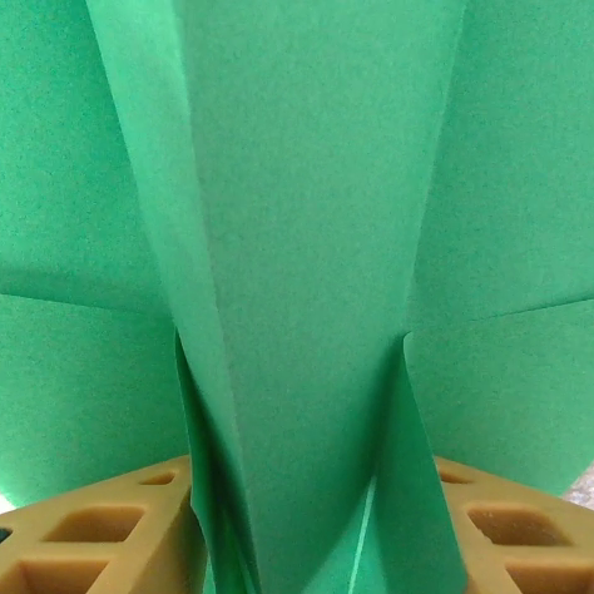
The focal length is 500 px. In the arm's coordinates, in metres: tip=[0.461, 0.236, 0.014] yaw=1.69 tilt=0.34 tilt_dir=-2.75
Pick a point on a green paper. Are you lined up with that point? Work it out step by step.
Green paper: at (525, 394)
Going straight down, the gripper lands at: (307, 475)
Error right in the picture ≈ 0.037 m
Error up in the picture ≈ 0.020 m
Picture right, in the arm's axes = (cos(yaw), sin(yaw)) = (cos(1.69), sin(1.69)) = (-0.119, 0.993)
Picture up, in the arm's axes = (-sin(yaw), cos(yaw)) = (-0.993, -0.119)
Move = error right × picture right + error up × picture up = 0.037 × (-0.119, 0.993) + 0.020 × (-0.993, -0.119) = (-0.024, 0.034) m
Goal = tip + move = (0.461, 0.236) + (-0.024, 0.034) = (0.437, 0.270) m
Length of the move = √((-0.024)² + 0.034²) = 0.042 m
Lined up (within 0.02 m)? 0.042 ≥ 0.02, so no
